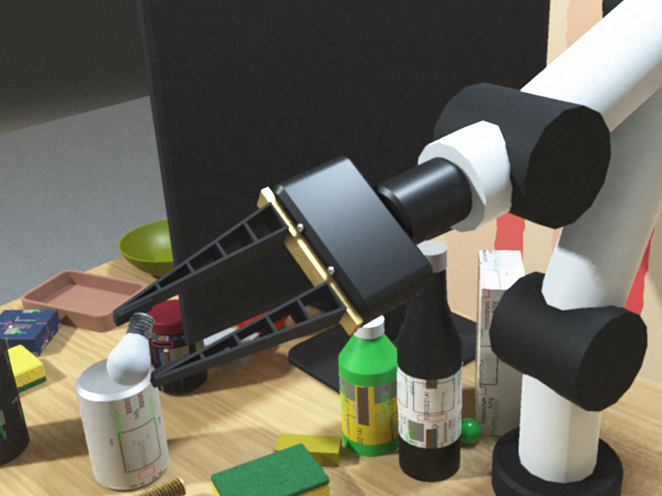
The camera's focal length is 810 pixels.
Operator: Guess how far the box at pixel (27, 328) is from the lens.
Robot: 1.025 m
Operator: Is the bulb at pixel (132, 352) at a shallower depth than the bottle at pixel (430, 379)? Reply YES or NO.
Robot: YES
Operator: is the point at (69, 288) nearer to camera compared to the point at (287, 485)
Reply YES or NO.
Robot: NO
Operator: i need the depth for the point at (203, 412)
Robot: 0.890 m
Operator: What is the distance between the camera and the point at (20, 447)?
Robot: 0.832 m
